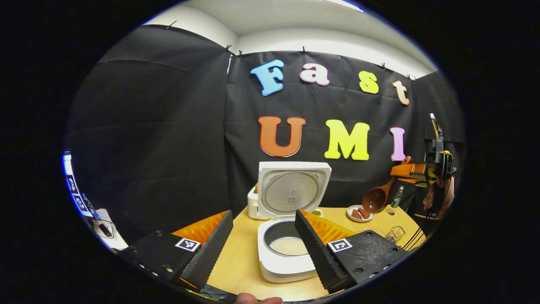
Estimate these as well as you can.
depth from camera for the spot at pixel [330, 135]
~0.813 m
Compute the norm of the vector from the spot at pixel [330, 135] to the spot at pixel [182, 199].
~1.033 m
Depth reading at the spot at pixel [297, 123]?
~0.854 m
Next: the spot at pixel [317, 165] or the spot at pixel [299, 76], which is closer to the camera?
the spot at pixel [317, 165]
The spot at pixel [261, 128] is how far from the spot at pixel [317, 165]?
~0.600 m
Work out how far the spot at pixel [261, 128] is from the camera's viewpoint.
~0.901 m
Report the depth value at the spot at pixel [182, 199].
~0.634 m
